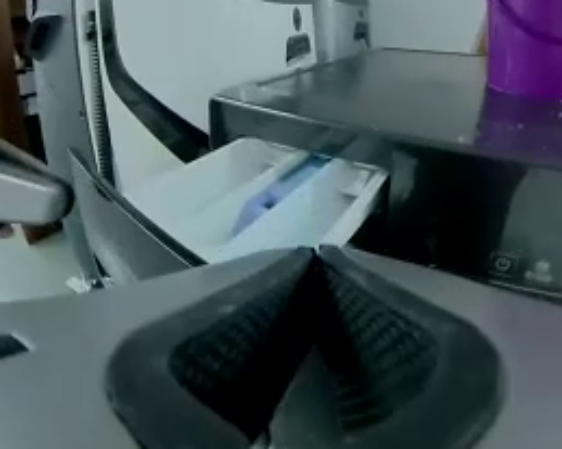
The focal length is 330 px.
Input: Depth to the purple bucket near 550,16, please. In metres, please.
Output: approx. 0.212 metres
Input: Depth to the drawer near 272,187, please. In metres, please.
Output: approx. 0.259 metres
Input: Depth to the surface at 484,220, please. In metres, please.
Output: approx. 0.205 metres
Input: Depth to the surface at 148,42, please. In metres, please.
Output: approx. 0.503 metres
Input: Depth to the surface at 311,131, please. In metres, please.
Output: approx. 0.257 metres
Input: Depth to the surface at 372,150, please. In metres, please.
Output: approx. 0.230 metres
